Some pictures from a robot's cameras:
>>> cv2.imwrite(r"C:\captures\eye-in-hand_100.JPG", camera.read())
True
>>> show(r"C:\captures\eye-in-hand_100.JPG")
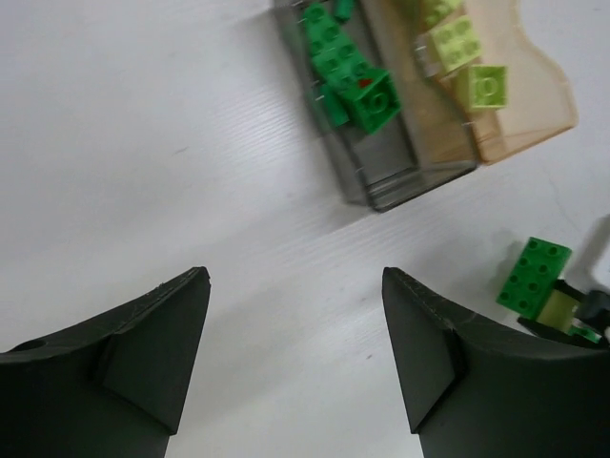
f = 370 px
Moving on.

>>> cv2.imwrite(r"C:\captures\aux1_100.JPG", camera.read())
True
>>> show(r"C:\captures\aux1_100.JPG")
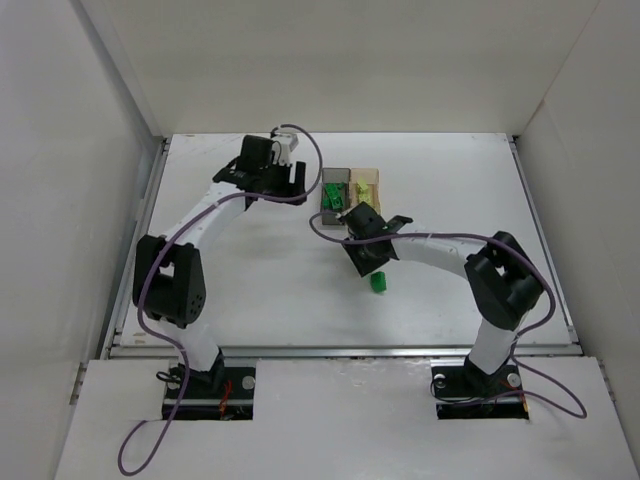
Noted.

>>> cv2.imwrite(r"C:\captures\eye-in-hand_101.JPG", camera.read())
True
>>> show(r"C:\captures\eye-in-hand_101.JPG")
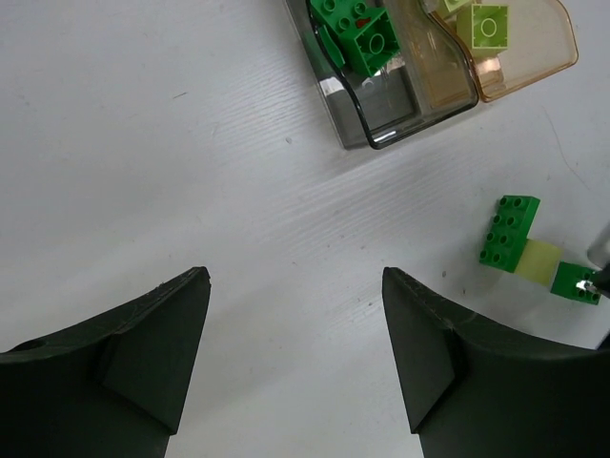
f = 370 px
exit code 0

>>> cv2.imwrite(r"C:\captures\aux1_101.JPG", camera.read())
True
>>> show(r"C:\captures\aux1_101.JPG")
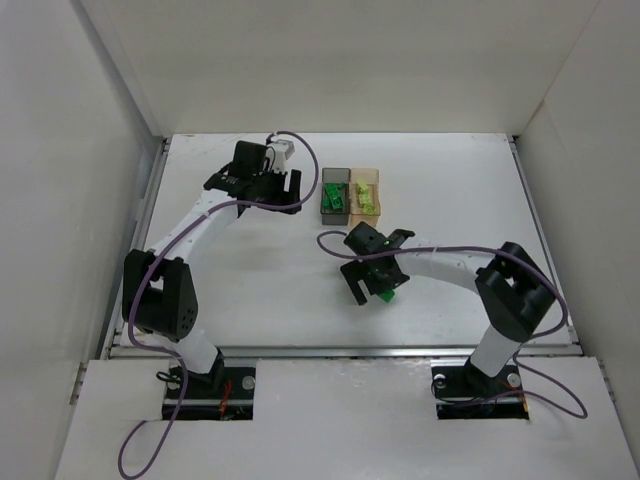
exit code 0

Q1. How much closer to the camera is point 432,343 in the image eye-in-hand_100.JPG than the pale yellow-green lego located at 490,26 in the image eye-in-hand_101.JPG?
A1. 187 millimeters

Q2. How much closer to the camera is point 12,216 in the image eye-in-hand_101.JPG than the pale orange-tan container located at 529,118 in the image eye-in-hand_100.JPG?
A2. 70 millimeters

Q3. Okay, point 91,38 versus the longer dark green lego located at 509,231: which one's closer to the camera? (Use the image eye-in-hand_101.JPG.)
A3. point 91,38

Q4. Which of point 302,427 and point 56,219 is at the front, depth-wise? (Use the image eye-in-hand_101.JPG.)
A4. point 56,219

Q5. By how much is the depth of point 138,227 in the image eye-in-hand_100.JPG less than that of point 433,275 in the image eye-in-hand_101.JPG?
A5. 61 millimeters

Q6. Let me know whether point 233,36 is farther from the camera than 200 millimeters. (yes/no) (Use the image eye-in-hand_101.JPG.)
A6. yes

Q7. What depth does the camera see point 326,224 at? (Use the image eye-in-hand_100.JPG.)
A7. 287 millimeters

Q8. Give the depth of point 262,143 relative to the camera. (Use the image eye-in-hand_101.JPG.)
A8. 275 millimeters

